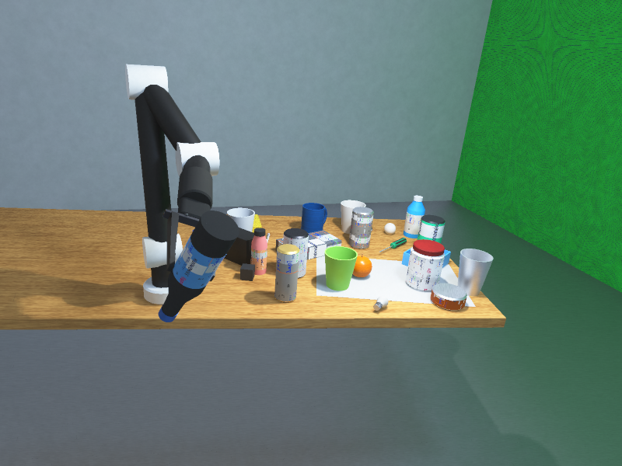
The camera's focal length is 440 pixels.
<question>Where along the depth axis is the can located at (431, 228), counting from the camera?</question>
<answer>Roughly 1.3 m.</answer>
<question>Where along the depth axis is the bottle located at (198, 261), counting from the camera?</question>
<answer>Roughly 0.6 m.</answer>
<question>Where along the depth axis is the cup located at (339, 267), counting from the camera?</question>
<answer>Roughly 1.1 m.</answer>
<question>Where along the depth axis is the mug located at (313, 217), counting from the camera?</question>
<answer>Roughly 1.4 m.</answer>
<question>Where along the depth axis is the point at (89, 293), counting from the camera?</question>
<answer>Roughly 1.0 m.</answer>
